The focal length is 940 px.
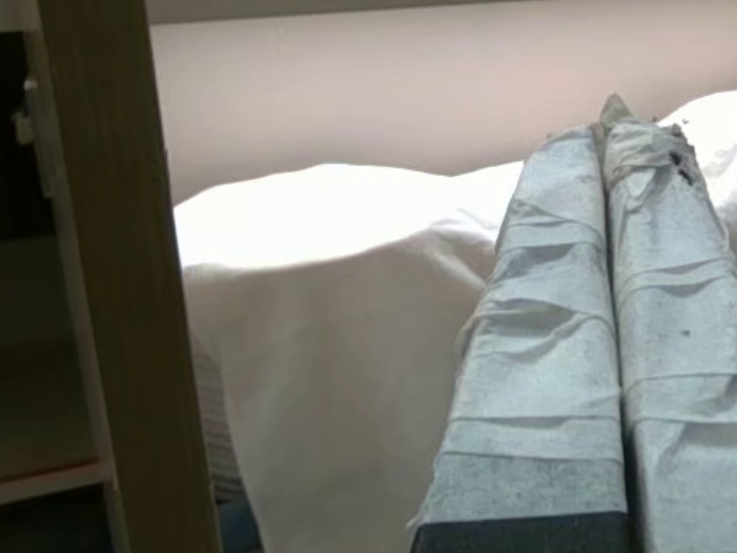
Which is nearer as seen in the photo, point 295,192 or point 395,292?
point 395,292

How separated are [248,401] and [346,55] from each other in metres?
0.365

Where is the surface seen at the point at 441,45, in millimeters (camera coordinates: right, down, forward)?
(74, -230, 918)

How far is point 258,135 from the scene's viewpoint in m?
0.905

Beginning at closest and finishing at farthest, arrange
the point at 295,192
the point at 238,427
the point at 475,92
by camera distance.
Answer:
the point at 238,427 → the point at 295,192 → the point at 475,92

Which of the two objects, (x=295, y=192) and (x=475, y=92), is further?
(x=475, y=92)

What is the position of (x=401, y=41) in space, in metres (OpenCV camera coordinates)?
(0.033, -0.231, 0.908)

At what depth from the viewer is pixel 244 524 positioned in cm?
73.1

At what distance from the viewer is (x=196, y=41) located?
867mm

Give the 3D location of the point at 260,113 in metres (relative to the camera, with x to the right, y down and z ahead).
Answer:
(-0.099, -0.154, 0.899)

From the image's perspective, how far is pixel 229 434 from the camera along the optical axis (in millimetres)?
710

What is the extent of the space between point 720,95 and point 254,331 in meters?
0.564

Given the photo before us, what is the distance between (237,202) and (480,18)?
1.035 ft

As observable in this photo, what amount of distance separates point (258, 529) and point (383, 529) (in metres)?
0.093

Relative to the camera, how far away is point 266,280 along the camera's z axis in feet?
2.280

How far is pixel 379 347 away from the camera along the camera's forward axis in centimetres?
71.7

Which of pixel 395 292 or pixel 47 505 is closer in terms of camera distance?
pixel 395 292

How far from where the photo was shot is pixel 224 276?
0.690 m

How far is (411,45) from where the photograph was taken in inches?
35.87

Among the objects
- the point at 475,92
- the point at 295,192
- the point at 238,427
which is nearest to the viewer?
the point at 238,427

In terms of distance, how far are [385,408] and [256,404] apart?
3.73 inches

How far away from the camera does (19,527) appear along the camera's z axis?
1.042 meters

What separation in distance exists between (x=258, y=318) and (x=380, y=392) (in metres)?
0.107
